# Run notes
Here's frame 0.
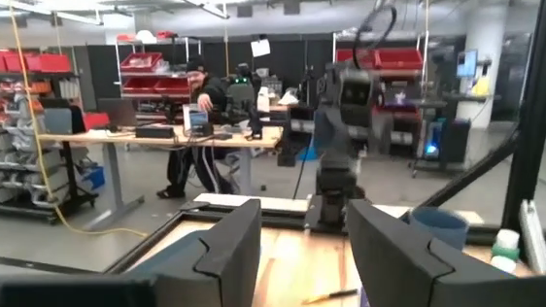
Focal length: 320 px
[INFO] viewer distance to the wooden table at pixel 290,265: 1.9 feet
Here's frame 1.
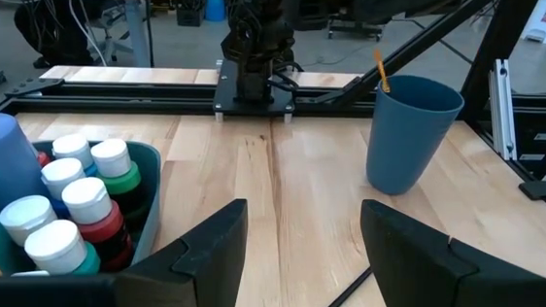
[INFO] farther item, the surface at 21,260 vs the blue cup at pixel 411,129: the blue cup at pixel 411,129
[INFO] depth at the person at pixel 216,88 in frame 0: 7.9 feet
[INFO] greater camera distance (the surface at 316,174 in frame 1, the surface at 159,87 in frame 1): the surface at 159,87 in frame 1
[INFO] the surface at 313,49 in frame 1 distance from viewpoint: 11.1 feet
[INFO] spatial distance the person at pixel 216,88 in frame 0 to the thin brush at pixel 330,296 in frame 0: 6.9 feet
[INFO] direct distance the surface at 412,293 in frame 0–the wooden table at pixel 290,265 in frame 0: 1.8 feet
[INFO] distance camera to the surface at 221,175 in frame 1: 1.3 feet
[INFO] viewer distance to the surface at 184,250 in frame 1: 0.2 feet
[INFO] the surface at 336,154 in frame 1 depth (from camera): 1.4 feet
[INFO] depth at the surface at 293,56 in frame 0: 15.4 feet
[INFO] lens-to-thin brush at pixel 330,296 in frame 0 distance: 1.6 feet
